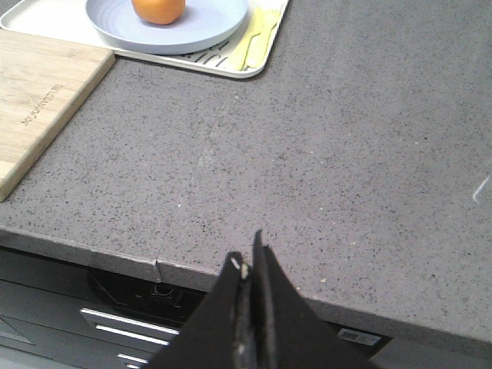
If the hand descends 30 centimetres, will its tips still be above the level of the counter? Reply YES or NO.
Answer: NO
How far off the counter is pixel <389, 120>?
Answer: 0.0 centimetres
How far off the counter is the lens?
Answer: 29.5 centimetres
